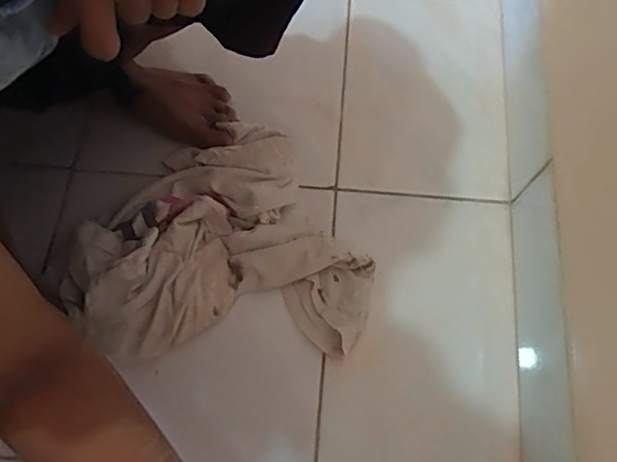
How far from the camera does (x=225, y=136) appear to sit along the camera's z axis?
59.7 cm

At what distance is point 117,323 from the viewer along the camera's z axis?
489 millimetres

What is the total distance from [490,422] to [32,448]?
0.391 m

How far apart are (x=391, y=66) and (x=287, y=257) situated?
0.291 metres

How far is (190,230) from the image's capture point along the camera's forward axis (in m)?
0.537

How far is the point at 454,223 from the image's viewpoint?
580 mm

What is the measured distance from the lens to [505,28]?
0.659 metres

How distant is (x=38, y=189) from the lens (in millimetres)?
667

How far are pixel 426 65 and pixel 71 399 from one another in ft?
1.774

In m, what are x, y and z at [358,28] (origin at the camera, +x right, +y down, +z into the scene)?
(0.065, -0.264, 0.680)

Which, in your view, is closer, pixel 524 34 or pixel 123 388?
pixel 123 388

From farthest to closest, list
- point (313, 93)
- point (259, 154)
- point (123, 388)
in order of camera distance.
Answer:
1. point (313, 93)
2. point (259, 154)
3. point (123, 388)

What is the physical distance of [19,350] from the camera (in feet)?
1.049

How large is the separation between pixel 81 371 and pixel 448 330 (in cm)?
35.5

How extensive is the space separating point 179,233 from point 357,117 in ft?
0.822

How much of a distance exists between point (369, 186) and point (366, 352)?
186 mm

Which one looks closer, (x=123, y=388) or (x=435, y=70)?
(x=123, y=388)

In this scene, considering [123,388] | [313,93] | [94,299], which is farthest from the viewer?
[313,93]

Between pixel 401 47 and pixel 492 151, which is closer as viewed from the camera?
pixel 492 151

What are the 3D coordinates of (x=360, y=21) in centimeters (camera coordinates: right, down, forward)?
(6.8, -27.4, 68.3)

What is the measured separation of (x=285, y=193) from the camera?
1.852 ft

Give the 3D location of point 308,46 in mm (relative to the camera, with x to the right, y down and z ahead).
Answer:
(0, -234, 664)

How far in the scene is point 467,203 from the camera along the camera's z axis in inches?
22.92
